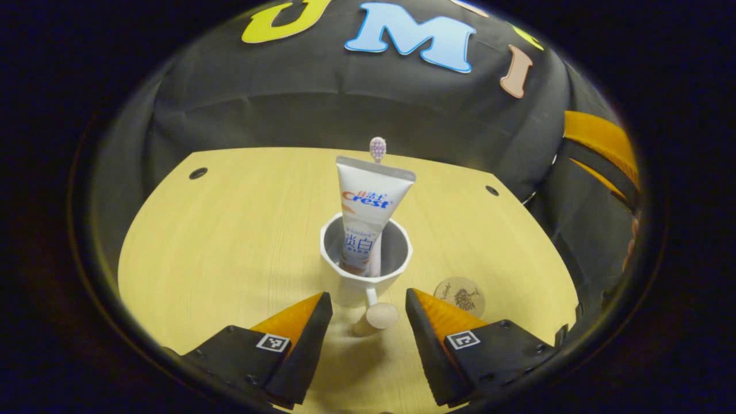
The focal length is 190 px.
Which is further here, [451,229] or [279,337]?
[451,229]

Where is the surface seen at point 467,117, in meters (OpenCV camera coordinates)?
(0.340, -0.369, 0.481)

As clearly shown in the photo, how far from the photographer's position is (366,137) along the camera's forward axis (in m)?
0.537

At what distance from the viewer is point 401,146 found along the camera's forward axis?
0.568 m

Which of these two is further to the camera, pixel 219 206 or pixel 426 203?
pixel 426 203

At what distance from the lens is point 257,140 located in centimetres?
48.7

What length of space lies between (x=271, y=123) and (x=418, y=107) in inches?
18.14

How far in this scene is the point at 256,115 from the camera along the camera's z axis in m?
0.420

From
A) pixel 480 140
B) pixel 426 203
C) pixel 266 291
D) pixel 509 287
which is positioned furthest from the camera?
pixel 480 140

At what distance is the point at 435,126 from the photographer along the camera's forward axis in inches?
20.19

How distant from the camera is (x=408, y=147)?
57.2 cm

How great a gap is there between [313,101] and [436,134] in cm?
40.8

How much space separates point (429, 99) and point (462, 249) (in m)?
0.489

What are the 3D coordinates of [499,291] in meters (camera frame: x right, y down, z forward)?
(0.253, 0.172, 0.254)

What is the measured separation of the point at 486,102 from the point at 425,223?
1.823ft

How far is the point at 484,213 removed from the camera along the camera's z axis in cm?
44.2

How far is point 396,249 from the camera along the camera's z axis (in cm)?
19.6

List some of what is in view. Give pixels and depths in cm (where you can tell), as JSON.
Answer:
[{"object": "coaster", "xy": [459, 296], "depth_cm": 24.0}, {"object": "toothpaste", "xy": [368, 221]}, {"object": "desk", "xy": [230, 241], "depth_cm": 23.7}, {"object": "cup", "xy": [354, 287], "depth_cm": 15.0}]
